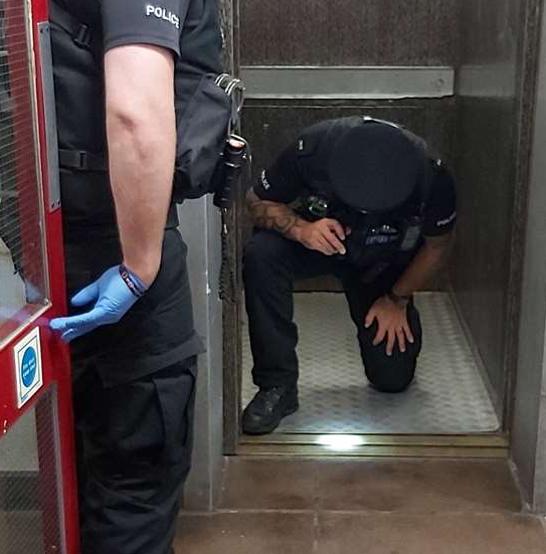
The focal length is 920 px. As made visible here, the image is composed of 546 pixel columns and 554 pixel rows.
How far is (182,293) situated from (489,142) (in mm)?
1808

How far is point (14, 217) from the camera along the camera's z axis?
1324mm

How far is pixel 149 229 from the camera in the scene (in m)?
1.43

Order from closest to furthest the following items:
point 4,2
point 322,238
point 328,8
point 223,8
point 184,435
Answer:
point 4,2, point 184,435, point 223,8, point 322,238, point 328,8

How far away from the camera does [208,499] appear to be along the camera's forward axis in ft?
8.02

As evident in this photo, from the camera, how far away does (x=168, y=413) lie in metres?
1.56

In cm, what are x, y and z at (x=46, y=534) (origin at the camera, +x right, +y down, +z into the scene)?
(-36, 41, 151)

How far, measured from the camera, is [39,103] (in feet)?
4.38

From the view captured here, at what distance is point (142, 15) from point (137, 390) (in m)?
0.61

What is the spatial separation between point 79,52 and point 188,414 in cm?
64

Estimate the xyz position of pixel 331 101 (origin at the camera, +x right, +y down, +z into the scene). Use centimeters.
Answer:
(25, -76, 395)

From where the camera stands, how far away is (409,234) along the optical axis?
3.11m

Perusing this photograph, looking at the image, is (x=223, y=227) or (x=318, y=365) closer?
(x=223, y=227)

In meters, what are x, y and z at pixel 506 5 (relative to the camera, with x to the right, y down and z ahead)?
(0.72, -0.84, 2.80)

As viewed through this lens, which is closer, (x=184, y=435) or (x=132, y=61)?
(x=132, y=61)

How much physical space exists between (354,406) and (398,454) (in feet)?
1.10

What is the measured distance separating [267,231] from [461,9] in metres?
1.47

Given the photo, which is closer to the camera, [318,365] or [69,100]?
[69,100]

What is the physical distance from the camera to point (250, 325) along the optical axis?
9.73 ft

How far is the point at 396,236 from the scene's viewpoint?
3.11m

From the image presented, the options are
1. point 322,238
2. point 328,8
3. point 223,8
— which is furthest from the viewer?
point 328,8

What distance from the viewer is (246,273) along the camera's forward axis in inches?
117

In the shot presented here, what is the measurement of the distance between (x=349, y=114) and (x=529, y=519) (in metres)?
2.07
